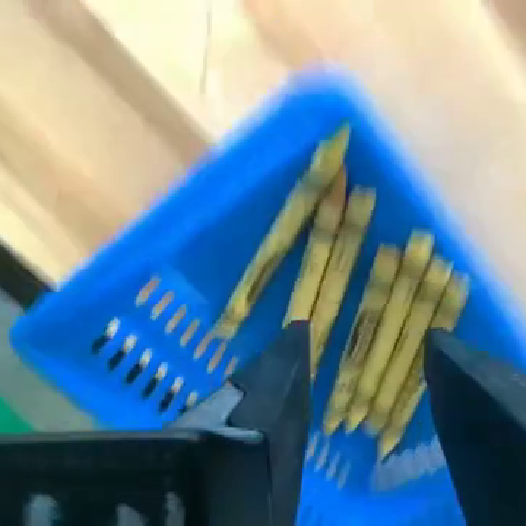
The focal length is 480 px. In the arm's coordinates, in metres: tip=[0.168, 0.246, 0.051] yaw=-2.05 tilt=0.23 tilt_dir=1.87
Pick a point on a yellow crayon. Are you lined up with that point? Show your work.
Yellow crayon: at (386, 263)
Spot straight below the gripper: (395, 234)
Offset right in the picture: about -0.003 m
Offset up in the picture: about -0.009 m
Picture right, in the arm's axes = (cos(yaw), sin(yaw)) = (cos(-2.05), sin(-2.05)) = (-0.461, -0.887)
Picture up, in the arm's axes = (-sin(yaw), cos(yaw)) = (0.887, -0.461)
Move = offset right * picture right + offset up * picture up = -0.003 * (-0.461, -0.887) + (-0.009) * (0.887, -0.461) = (-0.007, 0.007) m
Goal = tip + move = (0.168, 0.246) + (-0.007, 0.007) = (0.161, 0.253) m
Length of the move = sqrt((-0.007)^2 + 0.007^2) = 0.010 m
Lined up (within 0.02 m)? 0.010 < 0.02, so yes
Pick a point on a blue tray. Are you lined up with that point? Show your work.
Blue tray: at (216, 202)
Spot straight below the gripper: (395, 234)
Offset right in the picture: about -0.056 m
Offset up in the picture: about 0.014 m
Picture right, in the arm's axes = (cos(yaw), sin(yaw)) = (cos(-2.05), sin(-2.05)) = (-0.461, -0.887)
Picture up, in the arm's axes = (-sin(yaw), cos(yaw)) = (0.887, -0.461)
Move = offset right * picture right + offset up * picture up = -0.056 * (-0.461, -0.887) + 0.014 * (0.887, -0.461) = (0.038, 0.043) m
Goal = tip + move = (0.168, 0.246) + (0.038, 0.043) = (0.206, 0.289) m
Length of the move = sqrt(0.038^2 + 0.043^2) = 0.057 m
Lined up (within 0.02 m)? 0.057 >= 0.02, so no
